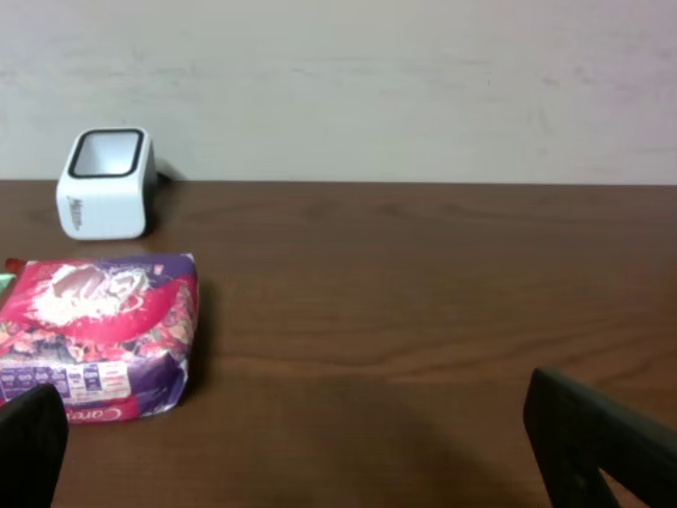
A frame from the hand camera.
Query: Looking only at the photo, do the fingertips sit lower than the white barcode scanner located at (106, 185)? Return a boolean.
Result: True.
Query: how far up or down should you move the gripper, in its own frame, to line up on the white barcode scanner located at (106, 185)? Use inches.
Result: You'd move 2.3 inches down.
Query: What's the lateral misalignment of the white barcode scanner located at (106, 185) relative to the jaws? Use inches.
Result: About 7.2 inches to the left, I think.
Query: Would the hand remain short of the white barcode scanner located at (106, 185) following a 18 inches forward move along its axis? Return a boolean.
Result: false
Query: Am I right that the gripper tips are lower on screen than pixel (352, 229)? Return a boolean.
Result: True.
